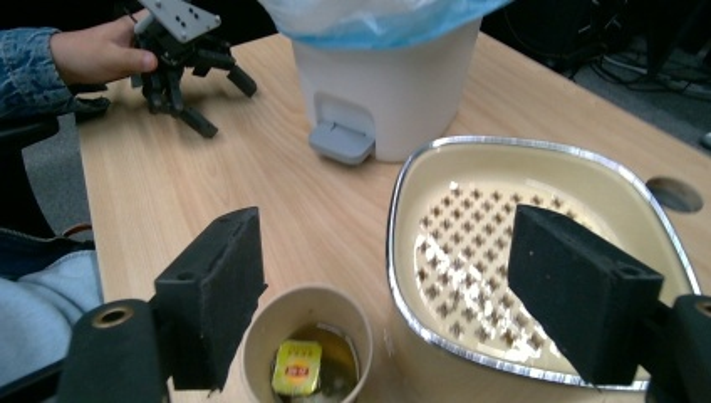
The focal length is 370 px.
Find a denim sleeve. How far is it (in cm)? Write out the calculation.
Pixel: (36, 94)
Edge pixels: (47, 29), (47, 113)
Span in pixels = 113 − 29 = 84 px
Real span ≈ 8.9 cm
Distance from the camera = focal length × real span / span in pixels = 370 × 8.9 / 84 = 39.2 cm
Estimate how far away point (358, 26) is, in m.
0.275
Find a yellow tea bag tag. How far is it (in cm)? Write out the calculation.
Pixel: (294, 380)
Edge pixels: (275, 366), (318, 370)
Span in pixels = √((318 − 275)² + (370 − 366)²) = 43 px
Real span ≈ 2.8 cm
Distance from the camera = focal length × real span / span in pixels = 370 × 2.8 / 43 = 24.1 cm
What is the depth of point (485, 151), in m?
0.233
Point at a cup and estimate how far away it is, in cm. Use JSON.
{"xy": [312, 304], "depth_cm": 23.2}
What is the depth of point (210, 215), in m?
0.364
